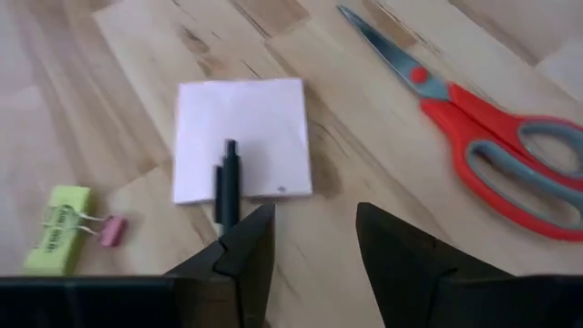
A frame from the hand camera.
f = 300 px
Which way should the gripper move sideways to bump into the yellow eraser, left or right, from the camera's view?
Left.
Suppose a sheet of paper hides the photo's left half. Would most of the yellow eraser be hidden?
Yes.
